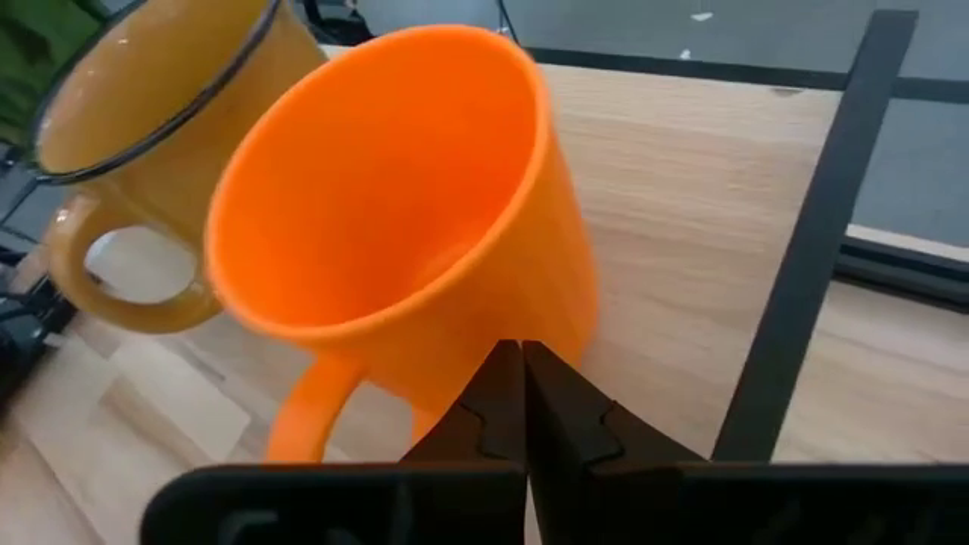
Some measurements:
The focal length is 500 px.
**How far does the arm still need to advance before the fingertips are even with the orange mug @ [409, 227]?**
78 mm.

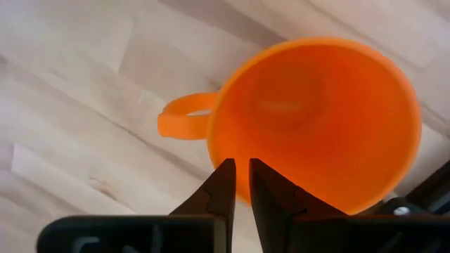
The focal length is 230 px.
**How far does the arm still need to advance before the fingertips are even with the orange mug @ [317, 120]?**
68 mm.

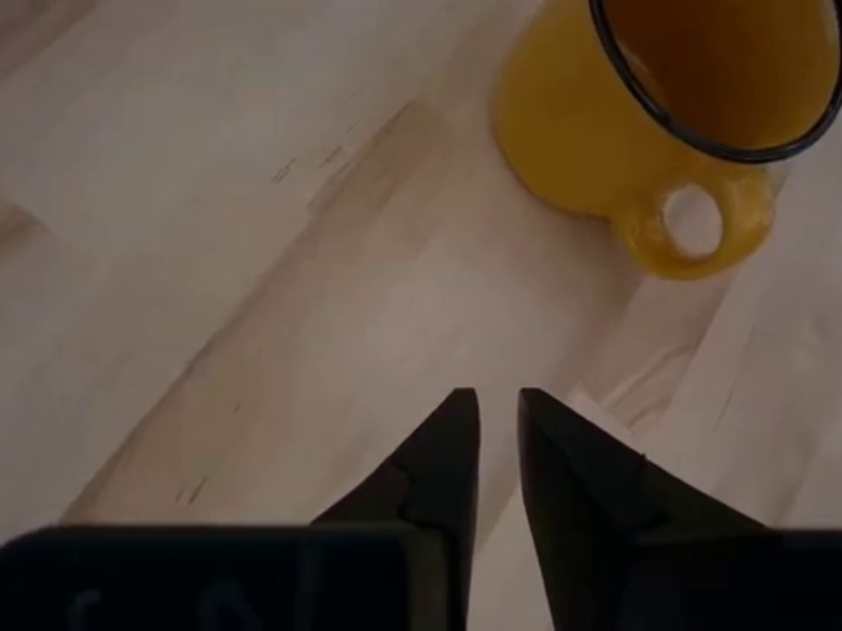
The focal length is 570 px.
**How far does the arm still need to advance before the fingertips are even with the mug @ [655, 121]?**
97 mm.

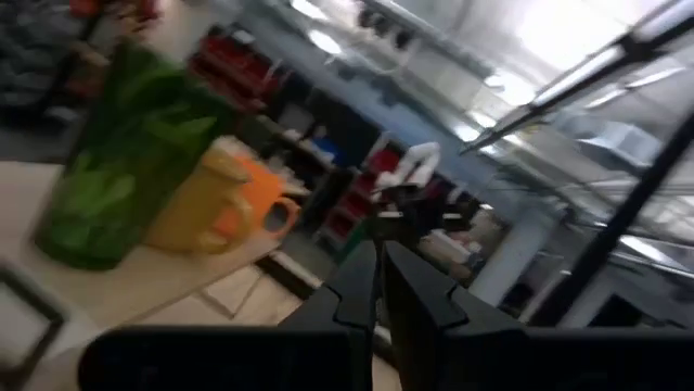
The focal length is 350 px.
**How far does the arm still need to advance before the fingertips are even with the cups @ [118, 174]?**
133 mm.

